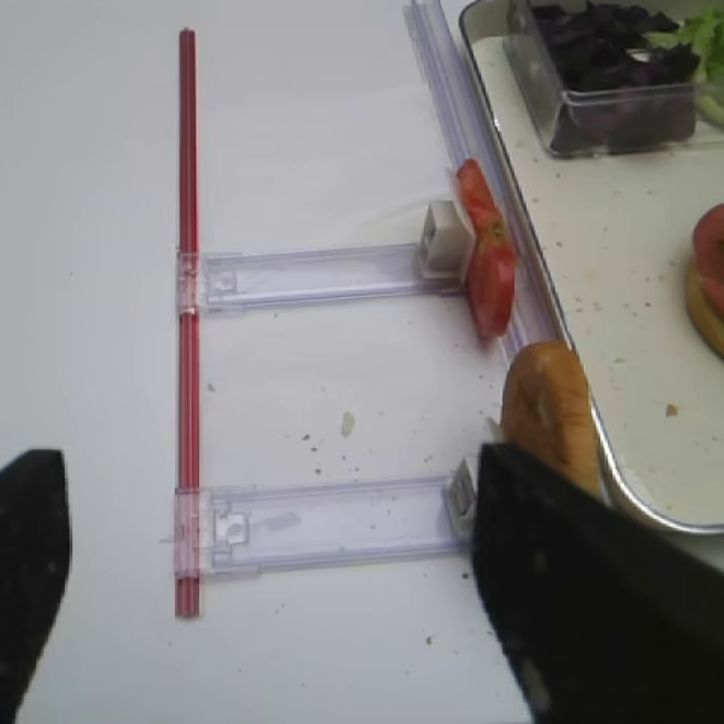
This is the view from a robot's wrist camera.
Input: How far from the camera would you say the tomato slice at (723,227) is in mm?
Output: 328
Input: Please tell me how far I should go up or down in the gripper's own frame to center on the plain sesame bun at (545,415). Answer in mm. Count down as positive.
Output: 49
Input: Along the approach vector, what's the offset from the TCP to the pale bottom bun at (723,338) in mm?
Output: 193
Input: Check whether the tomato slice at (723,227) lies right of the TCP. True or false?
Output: true
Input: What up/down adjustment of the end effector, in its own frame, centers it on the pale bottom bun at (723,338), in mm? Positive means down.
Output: 52
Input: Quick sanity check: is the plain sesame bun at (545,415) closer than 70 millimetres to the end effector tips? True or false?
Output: false
